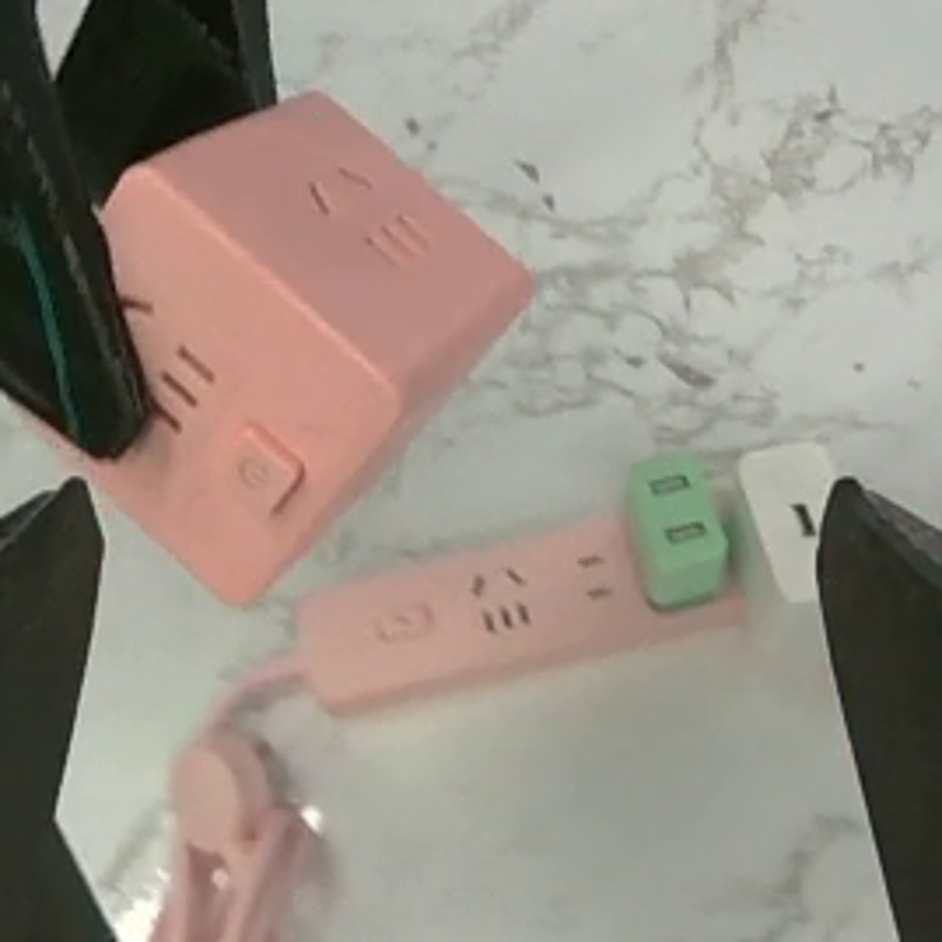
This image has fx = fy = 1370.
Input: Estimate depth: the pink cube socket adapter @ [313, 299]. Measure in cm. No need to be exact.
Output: Approx. 21cm.
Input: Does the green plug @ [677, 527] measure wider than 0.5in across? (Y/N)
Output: Y.
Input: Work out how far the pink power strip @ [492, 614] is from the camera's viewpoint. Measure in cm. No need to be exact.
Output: Approx. 49cm.
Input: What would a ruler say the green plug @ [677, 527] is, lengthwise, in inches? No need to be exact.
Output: Approx. 2in.
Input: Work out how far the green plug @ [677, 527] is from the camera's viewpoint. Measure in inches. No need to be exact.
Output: Approx. 18in.
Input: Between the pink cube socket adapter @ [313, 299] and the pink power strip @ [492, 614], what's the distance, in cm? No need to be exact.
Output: Approx. 30cm.
